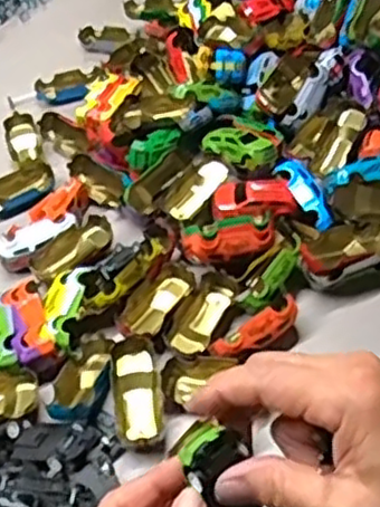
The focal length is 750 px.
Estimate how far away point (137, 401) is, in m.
0.447
